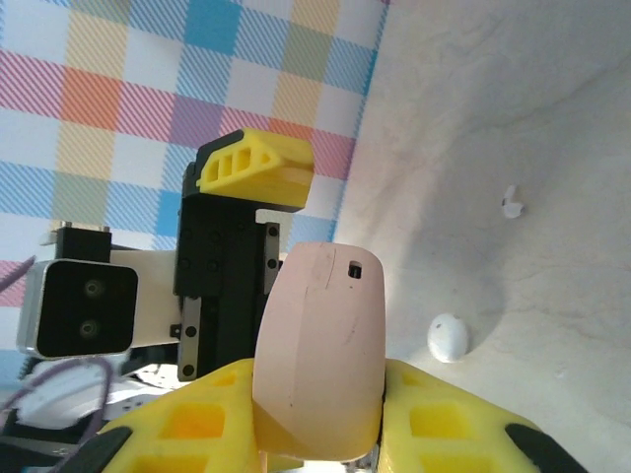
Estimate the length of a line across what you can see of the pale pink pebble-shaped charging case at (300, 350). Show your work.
Real size: about 2.7 cm
Edges: (255, 349), (384, 353)
Apparent size = sqrt((384 - 255)^2 + (353 - 349)^2) = 129 px
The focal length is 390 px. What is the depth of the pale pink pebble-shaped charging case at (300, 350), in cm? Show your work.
Distance from the camera = focal length * real size / apparent size = 390 * 2.7 / 129 = 8.2 cm
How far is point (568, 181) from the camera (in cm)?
31.0
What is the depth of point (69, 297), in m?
0.165
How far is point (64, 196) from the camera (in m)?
0.682
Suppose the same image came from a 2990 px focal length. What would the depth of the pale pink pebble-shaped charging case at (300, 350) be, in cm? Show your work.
Distance from the camera = focal length * real size / apparent size = 2990 * 2.7 / 129 = 62.6 cm
